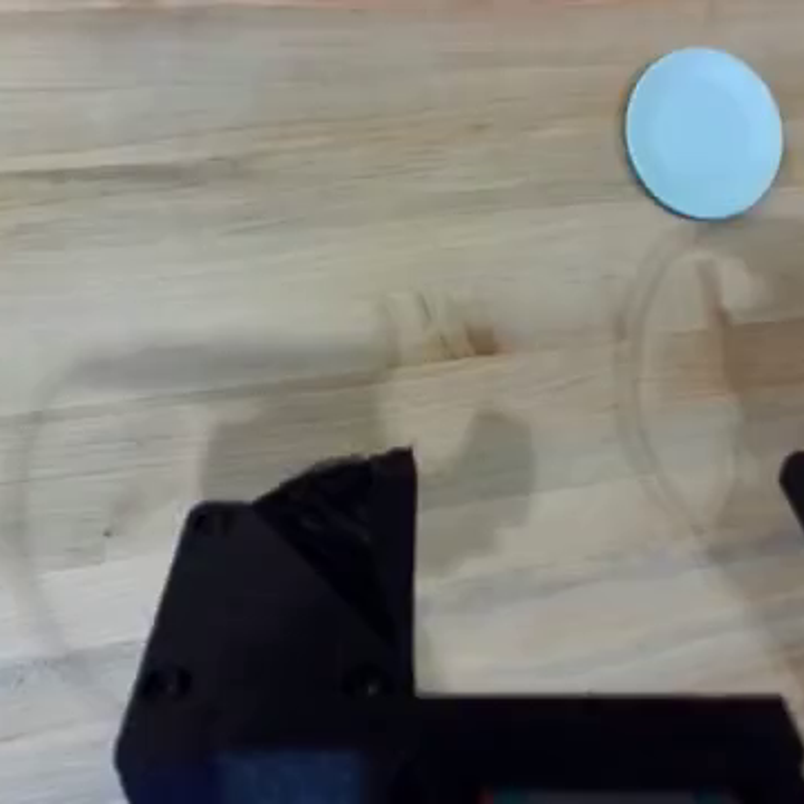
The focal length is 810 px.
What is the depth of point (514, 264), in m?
0.524
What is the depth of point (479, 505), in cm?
51.7
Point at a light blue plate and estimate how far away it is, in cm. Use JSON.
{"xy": [702, 112], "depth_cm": 54.7}
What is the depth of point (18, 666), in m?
0.460
